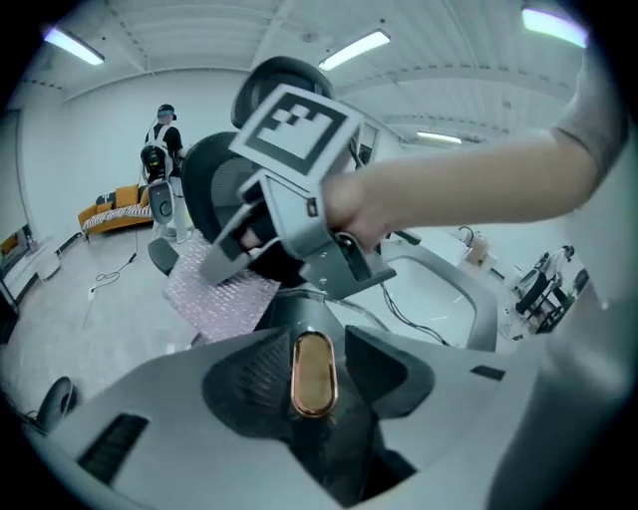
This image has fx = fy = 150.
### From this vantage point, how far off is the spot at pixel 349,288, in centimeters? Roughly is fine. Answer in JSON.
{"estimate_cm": 13}

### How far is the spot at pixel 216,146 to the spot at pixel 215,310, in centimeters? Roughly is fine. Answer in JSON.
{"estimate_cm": 21}

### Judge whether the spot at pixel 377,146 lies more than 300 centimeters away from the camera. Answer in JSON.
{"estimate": true}

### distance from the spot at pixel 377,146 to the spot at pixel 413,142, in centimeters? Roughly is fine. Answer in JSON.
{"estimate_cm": 146}

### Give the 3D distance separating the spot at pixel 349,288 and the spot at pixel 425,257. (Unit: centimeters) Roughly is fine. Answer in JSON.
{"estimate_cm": 57}

